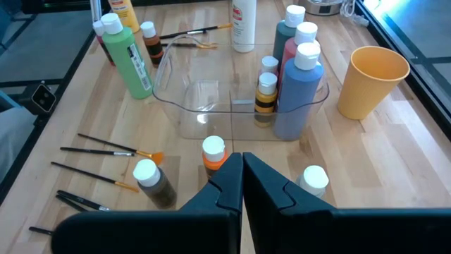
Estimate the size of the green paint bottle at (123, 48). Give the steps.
True size ≈ 16.1 cm
Edges: (106, 14), (147, 96)
Size in the image = √((147 - 106)² + (96 - 14)²) = 92 px
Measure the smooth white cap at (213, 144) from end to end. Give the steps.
True size ≈ 3.2 cm
Edges: (213, 135), (213, 161)
Size in the image = 161 - 135 = 26 px
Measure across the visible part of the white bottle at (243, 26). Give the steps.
True size ≈ 4.9 cm
Edges: (232, 26), (255, 26)
Size in the image = 255 - 232 = 23 px
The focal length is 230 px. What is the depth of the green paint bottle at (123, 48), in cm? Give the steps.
Depth = focal length · true size / size in the image = 230 · 16.1 / 92 = 40.3 cm
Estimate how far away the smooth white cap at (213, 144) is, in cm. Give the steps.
Depth = focal length · true size / size in the image = 230 · 3.2 / 26 = 28.3 cm
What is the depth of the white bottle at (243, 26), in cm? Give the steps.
Depth = focal length · true size / size in the image = 230 · 4.9 / 23 = 49.0 cm
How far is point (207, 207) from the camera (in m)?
0.059
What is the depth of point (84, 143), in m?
0.411
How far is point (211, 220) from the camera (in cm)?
3.4
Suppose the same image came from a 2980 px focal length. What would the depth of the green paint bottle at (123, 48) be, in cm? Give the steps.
Depth = focal length · true size / size in the image = 2980 · 16.1 / 92 = 521.5 cm
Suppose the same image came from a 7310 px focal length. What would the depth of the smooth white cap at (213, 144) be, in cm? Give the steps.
Depth = focal length · true size / size in the image = 7310 · 3.2 / 26 = 899.7 cm
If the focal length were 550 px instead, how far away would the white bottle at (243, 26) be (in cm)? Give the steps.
Depth = focal length · true size / size in the image = 550 · 4.9 / 23 = 117.2 cm
